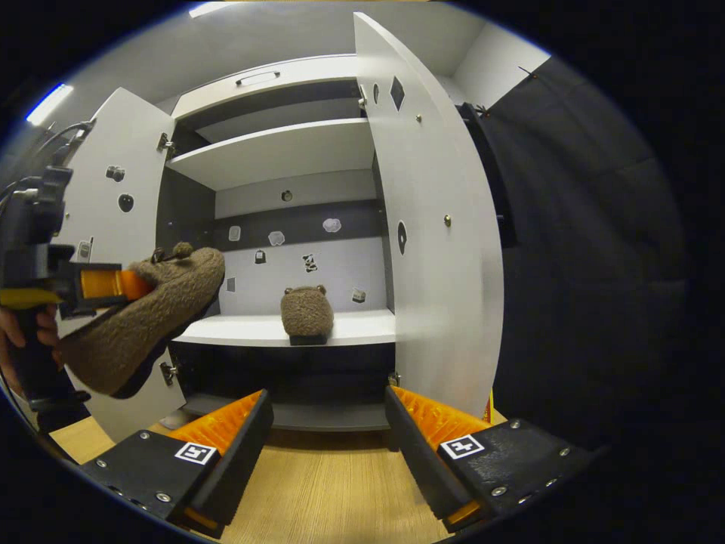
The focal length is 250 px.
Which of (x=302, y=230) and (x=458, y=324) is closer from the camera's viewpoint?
(x=458, y=324)

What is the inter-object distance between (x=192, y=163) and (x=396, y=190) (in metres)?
0.507

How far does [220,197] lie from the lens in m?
0.647

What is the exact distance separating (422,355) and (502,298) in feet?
0.465

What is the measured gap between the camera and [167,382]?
1.109 feet

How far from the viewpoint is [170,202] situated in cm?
41.7

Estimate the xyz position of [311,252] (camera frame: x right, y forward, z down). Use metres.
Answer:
(-0.144, 0.673, -0.063)

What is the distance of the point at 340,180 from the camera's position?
2.215 feet

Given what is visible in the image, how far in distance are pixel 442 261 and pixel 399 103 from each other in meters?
0.184

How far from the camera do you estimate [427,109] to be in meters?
0.135

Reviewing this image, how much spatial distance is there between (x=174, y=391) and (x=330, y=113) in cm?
92.2

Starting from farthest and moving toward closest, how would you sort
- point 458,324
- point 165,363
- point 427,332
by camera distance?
point 165,363
point 427,332
point 458,324

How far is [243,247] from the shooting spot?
0.657 meters

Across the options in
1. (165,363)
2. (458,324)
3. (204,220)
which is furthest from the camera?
(204,220)

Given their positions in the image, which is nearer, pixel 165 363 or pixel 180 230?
pixel 165 363

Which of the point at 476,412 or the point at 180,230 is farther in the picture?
the point at 180,230

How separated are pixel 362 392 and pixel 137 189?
71.5 cm

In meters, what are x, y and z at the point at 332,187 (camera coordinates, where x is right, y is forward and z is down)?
(-0.081, 0.674, -0.287)

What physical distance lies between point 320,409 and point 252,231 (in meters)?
0.579

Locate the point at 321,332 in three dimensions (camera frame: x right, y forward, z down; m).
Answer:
(-0.057, 0.333, 0.098)

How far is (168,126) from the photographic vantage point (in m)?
0.338

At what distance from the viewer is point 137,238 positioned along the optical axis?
12.10 inches

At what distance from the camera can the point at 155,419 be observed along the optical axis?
0.258m
